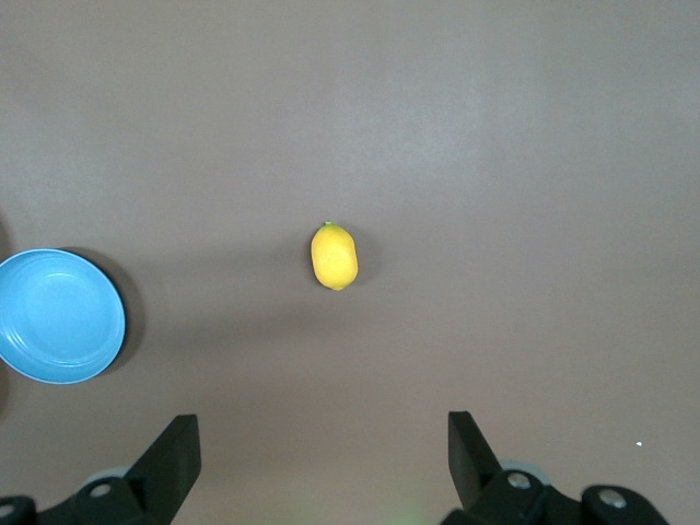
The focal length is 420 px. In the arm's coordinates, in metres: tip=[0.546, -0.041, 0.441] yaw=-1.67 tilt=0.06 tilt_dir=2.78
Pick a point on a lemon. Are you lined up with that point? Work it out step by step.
Lemon: pixel (334, 257)
Where the gripper would land: (345, 260)
Error right in the picture ≈ -0.015 m
Error up in the picture ≈ 0.005 m
Picture right, in the arm's axes = (cos(yaw), sin(yaw)) = (cos(-1.67), sin(-1.67)) = (-0.099, -0.995)
Picture up, in the arm's axes = (-sin(yaw), cos(yaw)) = (0.995, -0.099)
Move = error right × picture right + error up × picture up = -0.015 × (-0.099, -0.995) + 0.005 × (0.995, -0.099) = (0.006, 0.014) m
New position = tip + move = (0.546, -0.041) + (0.006, 0.014) = (0.552, -0.027) m
Distance to move = √(0.006² + 0.014²) = 0.015 m
Lined up (within 0.02 m)? 0.015 < 0.02, so yes
